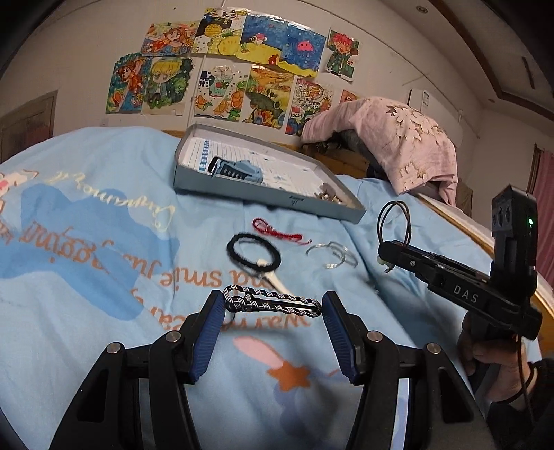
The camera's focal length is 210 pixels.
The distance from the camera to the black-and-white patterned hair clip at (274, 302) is 4.3 in.
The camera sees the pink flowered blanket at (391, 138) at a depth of 22.0 in.
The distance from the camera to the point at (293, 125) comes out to 44.9 in.
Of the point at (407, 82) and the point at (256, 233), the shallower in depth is the point at (256, 233).
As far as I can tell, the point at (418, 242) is 12.3 in from the camera.
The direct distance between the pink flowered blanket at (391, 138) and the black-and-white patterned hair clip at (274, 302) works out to 27.3 in.
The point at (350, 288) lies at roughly 7.2 in from the camera.
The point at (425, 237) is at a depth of 12.7 in.
